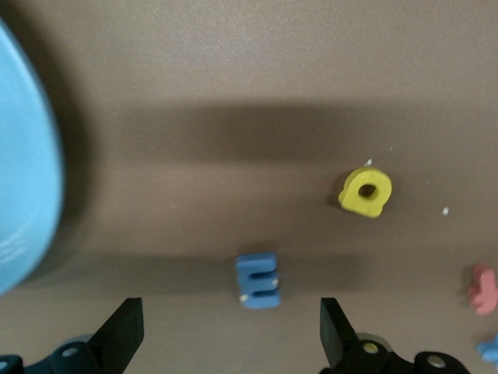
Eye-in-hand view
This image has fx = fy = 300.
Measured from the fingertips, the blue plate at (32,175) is 120 mm away.
